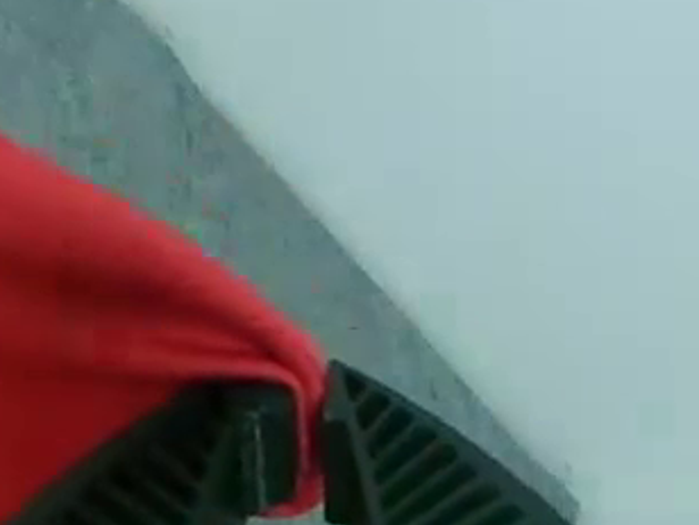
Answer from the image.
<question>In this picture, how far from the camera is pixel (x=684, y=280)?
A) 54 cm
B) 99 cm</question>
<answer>A</answer>
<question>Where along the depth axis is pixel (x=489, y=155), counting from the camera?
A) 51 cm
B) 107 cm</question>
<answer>A</answer>
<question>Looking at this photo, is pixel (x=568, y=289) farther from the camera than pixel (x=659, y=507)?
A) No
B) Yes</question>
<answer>A</answer>
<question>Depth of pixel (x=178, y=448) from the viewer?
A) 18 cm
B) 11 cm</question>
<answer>B</answer>
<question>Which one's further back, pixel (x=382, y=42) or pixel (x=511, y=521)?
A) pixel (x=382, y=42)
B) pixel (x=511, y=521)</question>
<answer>A</answer>
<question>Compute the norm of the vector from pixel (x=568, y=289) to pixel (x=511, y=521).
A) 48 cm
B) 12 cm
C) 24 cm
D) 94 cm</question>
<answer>A</answer>
